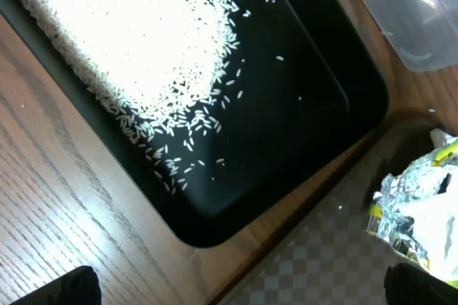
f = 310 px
Image-space vertical direction needed to move the black tray at pixel 311,105 onto the silvery-white wrapper at pixel 427,224: up or down? Format: JSON
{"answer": "down"}
Horizontally in the frame, is the hand to the right or left of the black tray at pixel 311,105? Format: JSON
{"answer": "left"}
For the silvery-white wrapper at pixel 427,224 to end up at the black tray at pixel 311,105, does it shift right or left? Format: JSON
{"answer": "left"}
